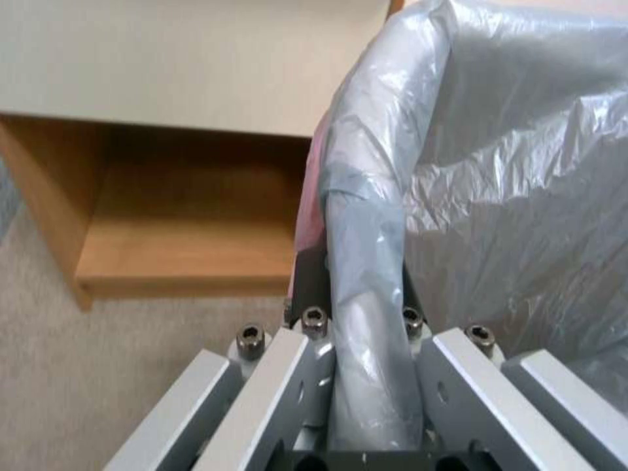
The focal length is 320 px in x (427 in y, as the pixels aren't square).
Depth estimate for pixel x=67, y=150, please. ~43.0 cm
Is it the case that pixel x=29, y=123 is closer to the camera than pixel x=173, y=243? True or false? true
Estimate how far pixel x=67, y=150 lies from pixel x=95, y=302 in the physical scene. ~18.6 cm
Pixel x=204, y=314 is how far from the camera? ~53.1 cm
Check which of pixel x=255, y=87 and pixel x=95, y=302 is farther from the camera. pixel x=95, y=302
how far between pixel x=204, y=314 and pixel x=29, y=123 ~29.6 cm
how far apart pixel x=255, y=87 and pixel x=15, y=190 ~56.0 cm
